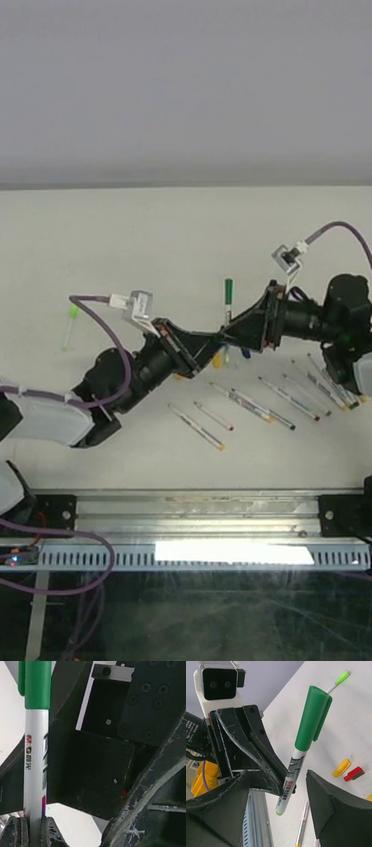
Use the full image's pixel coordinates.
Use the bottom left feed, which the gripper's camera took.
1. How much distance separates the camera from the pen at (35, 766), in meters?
0.131
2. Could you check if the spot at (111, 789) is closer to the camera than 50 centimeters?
yes
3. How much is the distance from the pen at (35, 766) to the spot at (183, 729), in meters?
0.073
